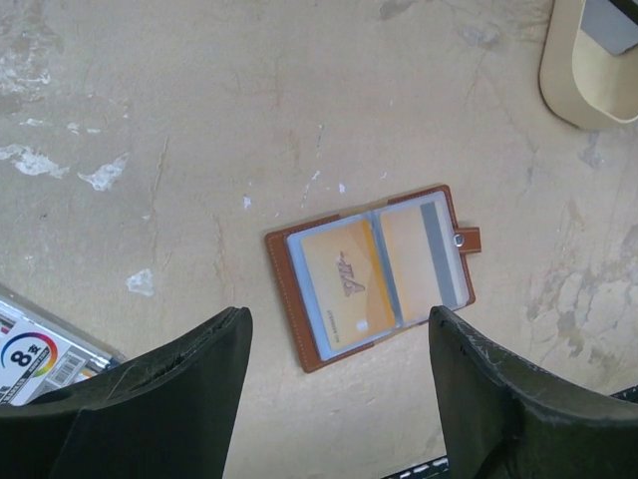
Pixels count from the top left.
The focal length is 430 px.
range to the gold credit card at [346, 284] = 312 mm.
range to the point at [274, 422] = 307 mm.
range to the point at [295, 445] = 312 mm.
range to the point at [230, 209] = 299 mm.
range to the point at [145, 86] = 284 mm.
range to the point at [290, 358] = 311 mm.
